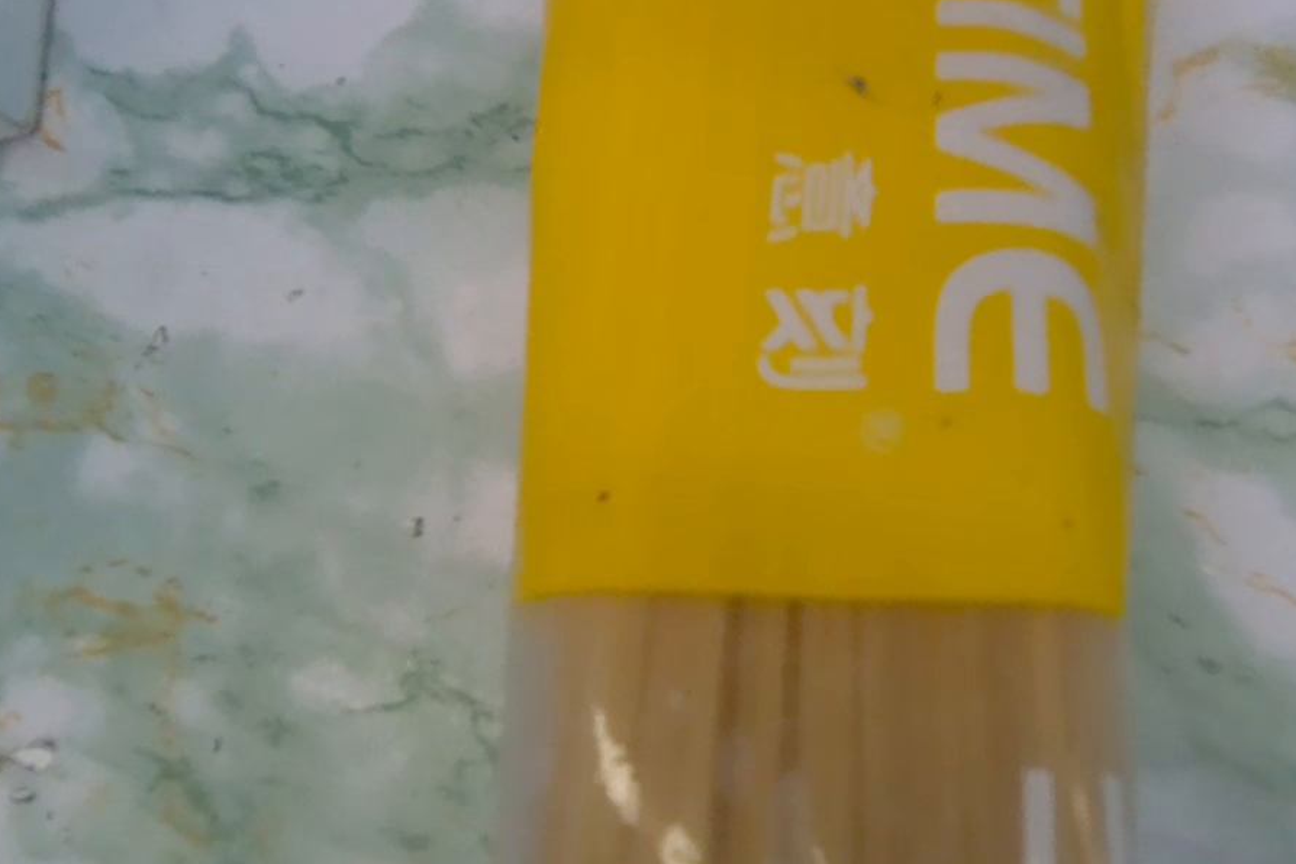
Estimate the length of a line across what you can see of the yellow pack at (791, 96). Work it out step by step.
Actual span ≈ 6.1 cm
Opposite edges: (543, 86), (1142, 112)
Apparent span = √((1142 - 543)² + (112 - 86)²) = 600 px
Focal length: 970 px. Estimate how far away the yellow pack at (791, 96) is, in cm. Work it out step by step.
Distance = focal length · actual span / apparent span = 970 · 6.1 / 600 = 9.9 cm
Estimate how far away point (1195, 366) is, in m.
0.122
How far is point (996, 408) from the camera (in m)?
0.081
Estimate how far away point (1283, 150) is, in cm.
13.0
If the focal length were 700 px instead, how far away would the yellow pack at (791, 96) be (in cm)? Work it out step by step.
Distance = focal length · actual span / apparent span = 700 · 6.1 / 600 = 7.1 cm
